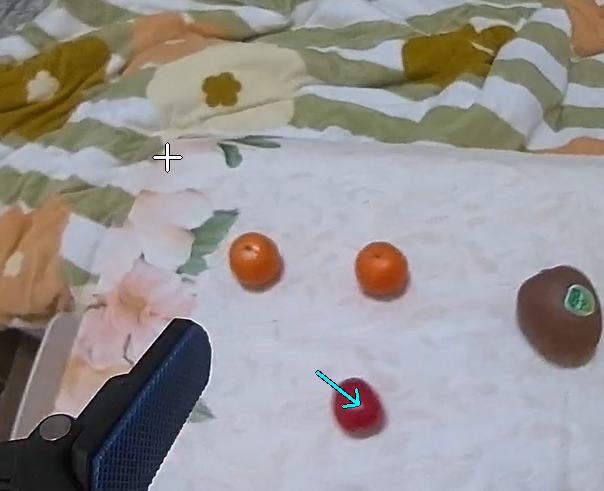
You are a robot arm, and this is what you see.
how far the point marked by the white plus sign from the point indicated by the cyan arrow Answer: 30.1 cm
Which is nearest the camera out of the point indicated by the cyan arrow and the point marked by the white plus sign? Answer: The point indicated by the cyan arrow
